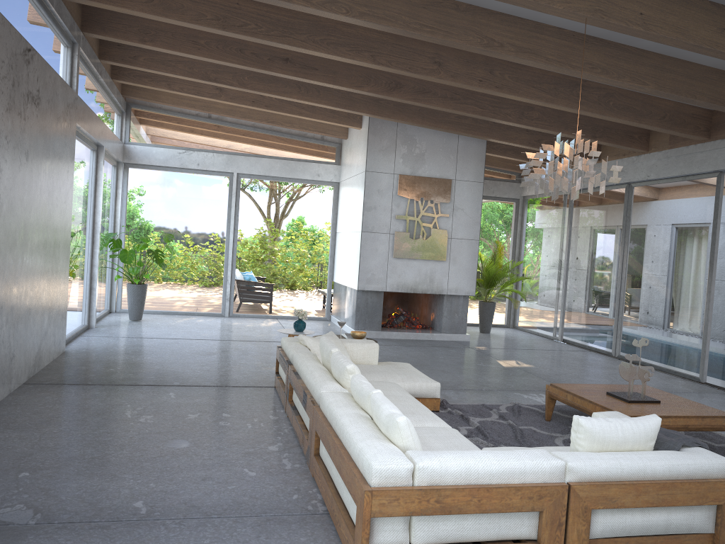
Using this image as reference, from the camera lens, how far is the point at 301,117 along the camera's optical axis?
405 inches

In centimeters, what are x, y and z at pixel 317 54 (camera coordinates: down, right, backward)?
(-239, -49, -690)

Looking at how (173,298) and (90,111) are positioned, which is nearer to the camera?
(90,111)

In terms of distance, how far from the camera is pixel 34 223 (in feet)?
19.1

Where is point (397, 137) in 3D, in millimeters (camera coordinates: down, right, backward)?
(-2167, 566, -10139)

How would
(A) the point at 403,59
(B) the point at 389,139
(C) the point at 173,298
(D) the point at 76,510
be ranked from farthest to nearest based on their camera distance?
(C) the point at 173,298
(B) the point at 389,139
(A) the point at 403,59
(D) the point at 76,510

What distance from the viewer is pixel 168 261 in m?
11.5

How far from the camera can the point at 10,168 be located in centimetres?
508

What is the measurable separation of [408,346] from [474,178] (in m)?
3.05

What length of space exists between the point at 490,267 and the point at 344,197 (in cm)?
304

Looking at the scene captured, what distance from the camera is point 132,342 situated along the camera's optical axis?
327 inches

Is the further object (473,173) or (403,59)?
(473,173)

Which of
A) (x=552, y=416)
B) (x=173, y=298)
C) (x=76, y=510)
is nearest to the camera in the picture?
(x=76, y=510)

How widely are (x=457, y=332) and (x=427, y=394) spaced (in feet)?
16.9

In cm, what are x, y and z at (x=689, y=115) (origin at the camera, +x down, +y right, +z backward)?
(-198, 415, -796)

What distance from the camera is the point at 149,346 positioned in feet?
26.5

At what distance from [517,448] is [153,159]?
933 cm

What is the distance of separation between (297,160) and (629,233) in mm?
5975

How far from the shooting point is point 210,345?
27.9ft

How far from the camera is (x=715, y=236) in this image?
26.5ft

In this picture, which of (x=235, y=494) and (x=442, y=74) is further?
(x=442, y=74)

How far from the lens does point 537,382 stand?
7472 mm

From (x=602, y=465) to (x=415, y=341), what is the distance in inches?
285
